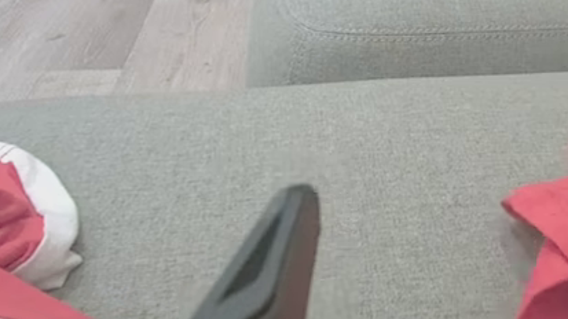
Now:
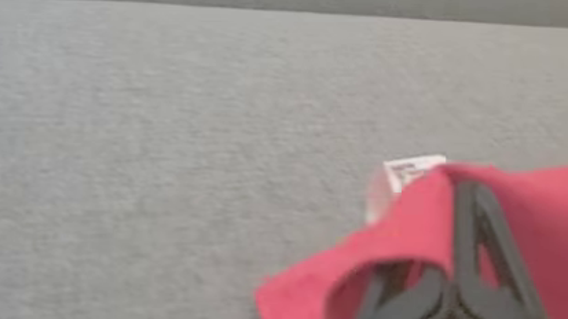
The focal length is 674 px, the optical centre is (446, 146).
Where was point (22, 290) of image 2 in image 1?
[393, 249]
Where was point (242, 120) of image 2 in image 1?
[513, 144]
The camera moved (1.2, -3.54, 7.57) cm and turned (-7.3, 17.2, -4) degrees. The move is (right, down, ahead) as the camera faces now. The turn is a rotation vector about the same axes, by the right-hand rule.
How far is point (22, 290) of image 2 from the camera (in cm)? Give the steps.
Match in image 1: (393, 249)
Lens distortion: too large to triangulate
Depth ≈ 17.9 cm
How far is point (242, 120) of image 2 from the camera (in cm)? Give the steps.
Match in image 1: (513, 144)
Lens distortion: small
Without the rotation = (513, 144) rotated by (7.3, -17.2, 4) degrees = (311, 54)
Parallax in x = 311 - 242 = 69 px
Pixels from centre = 311 - 446 = -135 px
Depth = (focal length * move right - pixels from centre * move ahead) / parallax = (674 * 1.2 - (-135) * 7.57) / 69 = (808.8 - (-1021.95)) / 69 = 1830.75 / 69 = 26.5 cm
